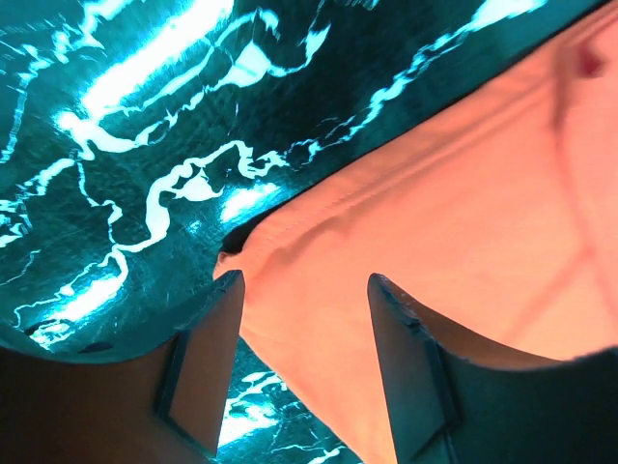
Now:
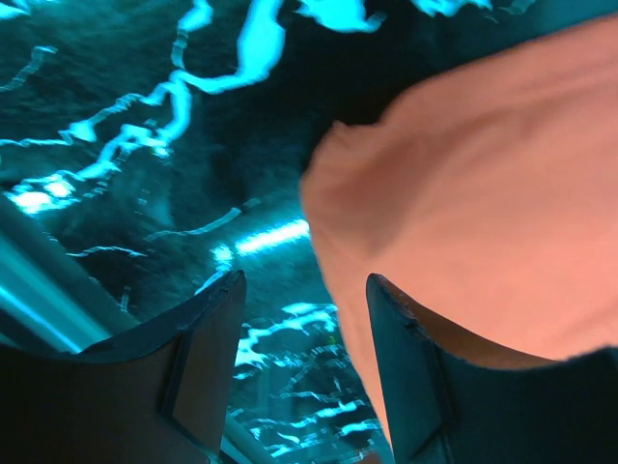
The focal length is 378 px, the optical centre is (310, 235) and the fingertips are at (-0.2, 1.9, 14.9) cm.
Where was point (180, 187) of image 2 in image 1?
[137, 309]
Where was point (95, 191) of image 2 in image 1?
[83, 325]
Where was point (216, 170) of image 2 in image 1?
[157, 294]
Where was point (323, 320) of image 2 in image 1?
[275, 382]
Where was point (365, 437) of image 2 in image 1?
out of view
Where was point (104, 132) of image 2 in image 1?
[79, 288]
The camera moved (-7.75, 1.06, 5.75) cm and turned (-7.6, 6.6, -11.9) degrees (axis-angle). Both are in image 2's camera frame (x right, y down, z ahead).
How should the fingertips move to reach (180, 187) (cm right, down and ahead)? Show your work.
Same point in image 1: (137, 309)
Lens distortion: small
Without the rotation = (137, 309) rotated by (7.6, -6.6, 11.9) degrees = (77, 218)
Shift in x = 77 - 180 = -103 px
Pixels from centre = 77 - 310 = -233 px
Depth = (focal length × move right - pixels from centre × move ahead) / shift = (378 × (-7.75) - (-233) × 5.75) / (-103) = (-2929.5 - (-1339.75)) / (-103) = -1589.75 / (-103) = 15.4 cm
Right of the camera = (x - centre x) × depth / focal length = (180 - 310) × 15.4 / 378 = -5.3 cm
Down from the camera = (y - centre y) × depth / focal length = (187 - 235) × 15.4 / 378 = -2.0 cm
Offset = (right, down, depth) - fingertips = (-5.3, -2.0, 15.4) - (-0.2, 1.9, 14.9) = (-5.1, -3.9, 0.5) cm
Between the fingers? no
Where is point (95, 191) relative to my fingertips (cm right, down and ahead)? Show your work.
Same point in image 1: (83, 325)
Lens distortion: small
Without the rotation = (83, 325) rotated by (7.6, -6.6, 11.9) degrees = (14, 223)
Shift in x = 14 - 95 = -81 px
Pixels from centre = 14 - 310 = -296 px
Depth = (focal length × move right - pixels from centre × move ahead) / shift = (378 × (-7.75) - (-296) × 5.75) / (-81) = (-2929.5 - (-1702)) / (-81) = -1227.5 / (-81) = 15.2 cm
Right of the camera ≈ -8.8 cm
Down from the camera ≈ -1.8 cm
Offset = (right, down, depth) - fingertips = (-8.8, -1.8, 15.2) - (-0.2, 1.9, 14.9) = (-8.6, -3.7, 0.3) cm
Between the fingers? no
